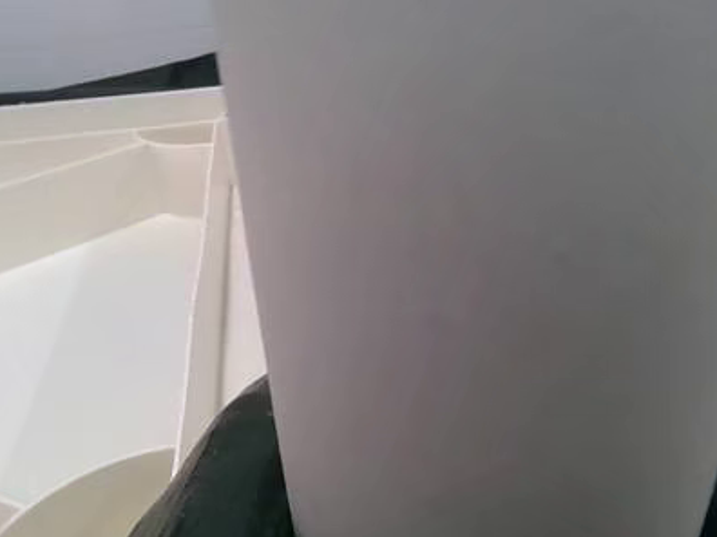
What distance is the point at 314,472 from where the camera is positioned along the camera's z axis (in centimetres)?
5.6

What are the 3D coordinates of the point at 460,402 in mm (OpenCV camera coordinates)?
(7, 9, 50)

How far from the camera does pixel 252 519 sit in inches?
2.37

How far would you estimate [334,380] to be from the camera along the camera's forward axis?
53 mm

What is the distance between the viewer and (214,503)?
6.2 cm

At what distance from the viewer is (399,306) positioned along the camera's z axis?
5.0 centimetres

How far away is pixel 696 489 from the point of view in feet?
0.178

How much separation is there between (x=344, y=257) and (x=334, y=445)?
1.4cm

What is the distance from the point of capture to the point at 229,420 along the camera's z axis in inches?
2.85

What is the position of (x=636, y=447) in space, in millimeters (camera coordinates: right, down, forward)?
(20, 13, 50)

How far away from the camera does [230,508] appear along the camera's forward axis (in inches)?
2.40

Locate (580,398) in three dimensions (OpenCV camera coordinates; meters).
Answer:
(0.015, 0.009, 0.049)

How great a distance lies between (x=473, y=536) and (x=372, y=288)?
20 millimetres

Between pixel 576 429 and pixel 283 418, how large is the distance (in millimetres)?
23

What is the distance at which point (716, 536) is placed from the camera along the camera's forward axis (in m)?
0.058
